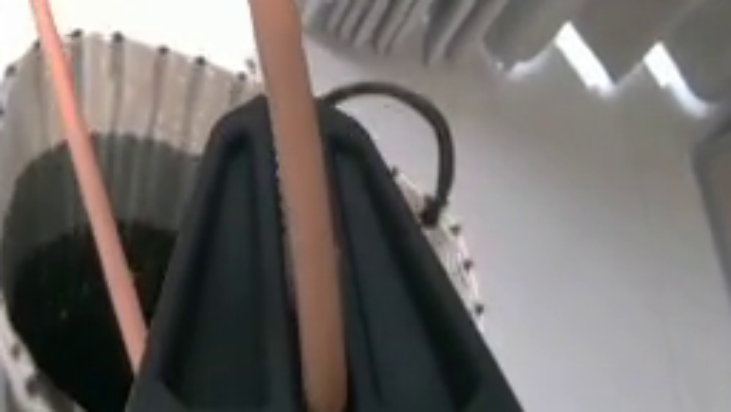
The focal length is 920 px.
- far object the spot at pixel [396, 134] vs the spot at pixel [604, 169]: the spot at pixel [604, 169]
- far object the spot at pixel [322, 29] vs the spot at pixel [669, 154]: the spot at pixel [669, 154]
- measured distance the spot at pixel [729, 322] to the spot at pixel [539, 123]: 1.6 ft
- viewer distance to the spot at pixel [539, 123]: 5.9 ft
- camera-to-spot at pixel [729, 322] distance: 6.0 ft
- the spot at pixel [339, 41] z-depth: 5.4 ft
